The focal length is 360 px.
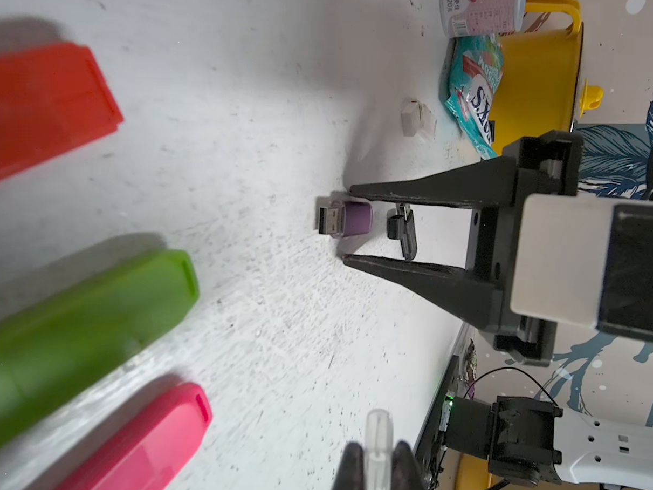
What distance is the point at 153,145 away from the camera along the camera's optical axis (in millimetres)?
99

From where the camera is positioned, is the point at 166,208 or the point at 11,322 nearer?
the point at 11,322

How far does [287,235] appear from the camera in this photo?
0.15m

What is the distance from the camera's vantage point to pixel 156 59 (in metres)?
0.10

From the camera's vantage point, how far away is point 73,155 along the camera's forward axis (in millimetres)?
85

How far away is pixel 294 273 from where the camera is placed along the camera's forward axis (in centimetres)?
15.9

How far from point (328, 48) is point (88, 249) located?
0.12 meters

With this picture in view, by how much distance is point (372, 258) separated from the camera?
185mm

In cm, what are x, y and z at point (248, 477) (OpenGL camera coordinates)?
(-2.9, -8.6, -14.7)

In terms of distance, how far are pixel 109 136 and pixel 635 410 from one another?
87.9cm

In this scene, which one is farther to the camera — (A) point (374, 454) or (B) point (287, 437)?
(B) point (287, 437)

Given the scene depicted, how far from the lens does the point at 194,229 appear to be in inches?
4.43

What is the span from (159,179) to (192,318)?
1.57 inches

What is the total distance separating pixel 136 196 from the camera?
0.10 m

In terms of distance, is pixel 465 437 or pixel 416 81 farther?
pixel 465 437

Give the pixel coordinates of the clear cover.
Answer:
[377, 424]

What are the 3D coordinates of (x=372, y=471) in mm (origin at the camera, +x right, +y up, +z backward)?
(12, -53, -88)

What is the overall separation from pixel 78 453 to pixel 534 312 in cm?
11.6
